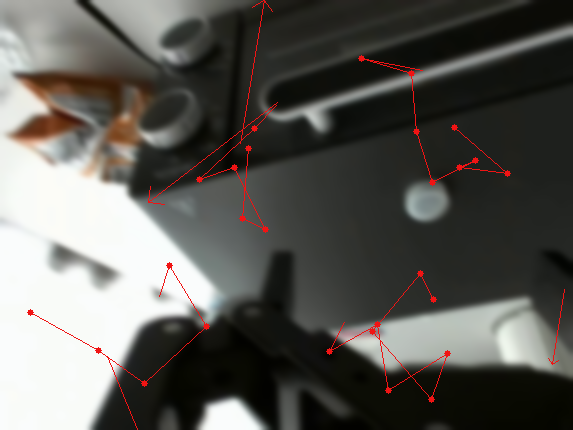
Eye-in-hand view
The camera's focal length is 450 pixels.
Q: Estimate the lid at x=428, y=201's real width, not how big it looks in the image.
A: I'd say 2.6 cm.
